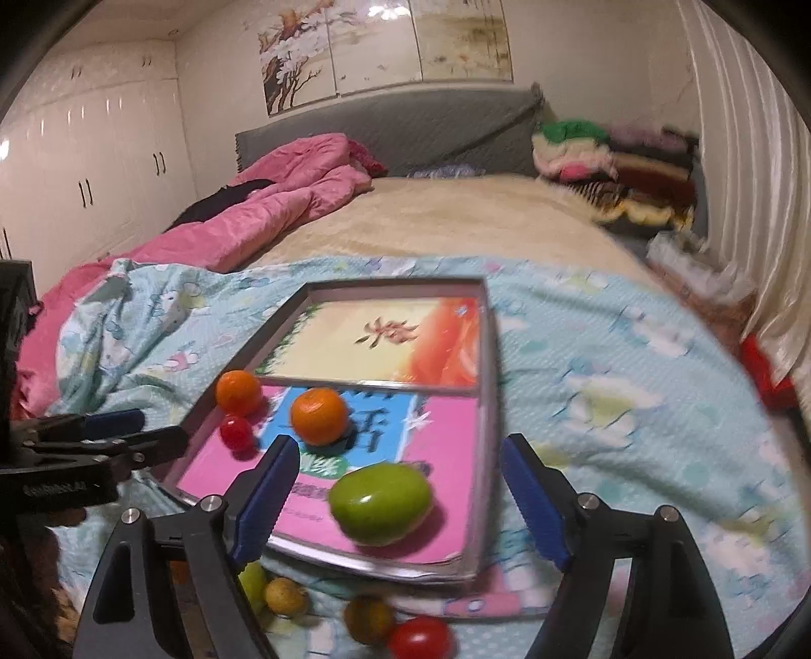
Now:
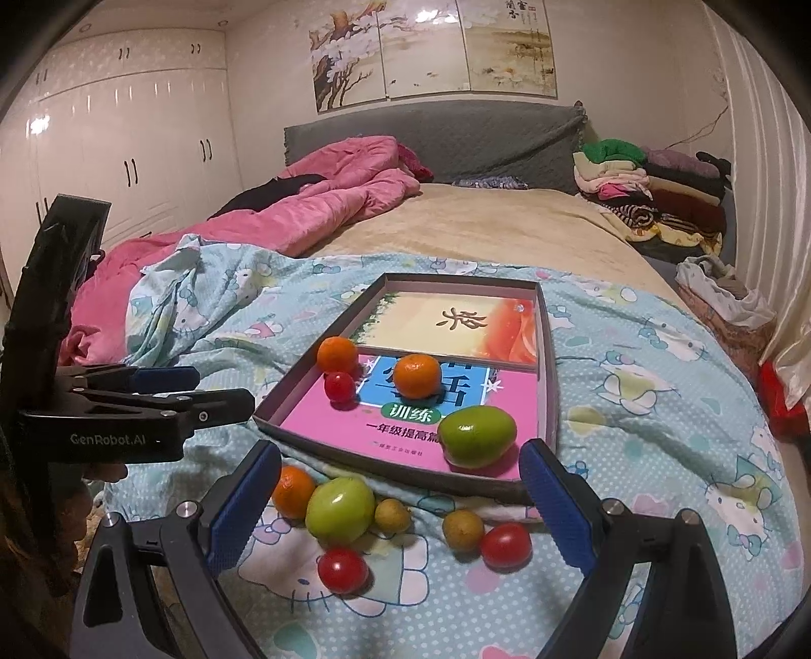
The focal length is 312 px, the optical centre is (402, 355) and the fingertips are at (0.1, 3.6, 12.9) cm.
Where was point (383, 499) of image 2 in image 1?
[273, 578]
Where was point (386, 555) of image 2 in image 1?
[289, 634]
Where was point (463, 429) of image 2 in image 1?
[357, 501]
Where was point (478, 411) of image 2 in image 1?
[382, 472]
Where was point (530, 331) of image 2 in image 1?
[471, 341]
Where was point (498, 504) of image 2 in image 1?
[409, 594]
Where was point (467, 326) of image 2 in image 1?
[392, 341]
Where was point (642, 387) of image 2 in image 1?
[619, 406]
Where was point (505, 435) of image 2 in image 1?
[416, 507]
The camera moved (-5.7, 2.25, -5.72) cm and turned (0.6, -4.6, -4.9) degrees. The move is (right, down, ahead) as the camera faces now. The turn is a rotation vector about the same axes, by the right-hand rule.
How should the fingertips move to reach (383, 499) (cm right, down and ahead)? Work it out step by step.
Same point in image 1: (273, 578)
Lens distortion: too large to triangulate
Estimated depth ≈ 19.4 cm
Right of the camera ≈ -1.2 cm
Down from the camera ≈ 9.7 cm
Offset = (right, down, depth) - fingertips = (-1.2, 9.7, 19.4) - (0.1, 3.6, 12.9) = (-1.3, 6.1, 6.5) cm
Between the fingers? no
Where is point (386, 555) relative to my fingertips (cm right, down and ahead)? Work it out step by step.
Same point in image 1: (289, 634)
Lens distortion: too large to triangulate
Estimated depth ≈ 17.4 cm
Right of the camera ≈ -1.1 cm
Down from the camera ≈ 13.1 cm
Offset = (right, down, depth) - fingertips = (-1.1, 13.1, 17.4) - (0.1, 3.6, 12.9) = (-1.2, 9.5, 4.5) cm
Between the fingers? no
